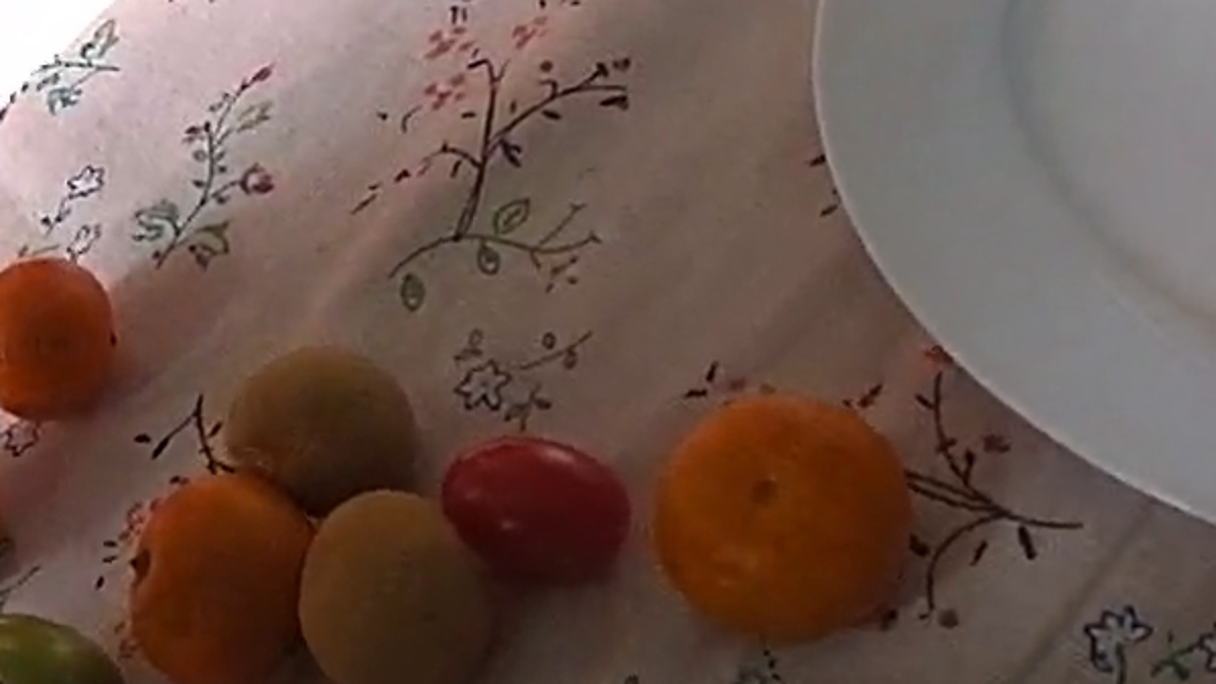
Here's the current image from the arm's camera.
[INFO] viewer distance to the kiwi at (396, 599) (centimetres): 20.2
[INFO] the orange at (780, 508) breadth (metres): 0.034
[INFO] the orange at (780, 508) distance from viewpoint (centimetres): 18.9
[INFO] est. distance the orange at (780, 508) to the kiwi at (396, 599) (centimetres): 5.4
